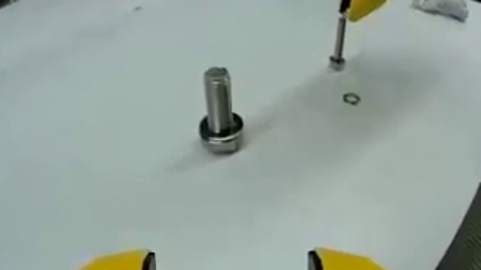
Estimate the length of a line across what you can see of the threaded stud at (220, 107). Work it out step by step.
Real size ≈ 6.7 cm
Opposite edges: (220, 67), (220, 152)
Size in the image = 152 - 67 = 85 px
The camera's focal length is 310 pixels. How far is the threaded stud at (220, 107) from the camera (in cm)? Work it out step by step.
Distance from the camera = focal length · real size / size in the image = 310 · 6.7 / 85 = 24.4 cm
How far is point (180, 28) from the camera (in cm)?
45.7
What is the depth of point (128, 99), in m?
0.318
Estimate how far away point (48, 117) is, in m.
0.303
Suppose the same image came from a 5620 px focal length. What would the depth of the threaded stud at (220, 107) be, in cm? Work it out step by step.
Distance from the camera = focal length · real size / size in the image = 5620 · 6.7 / 85 = 443.0 cm
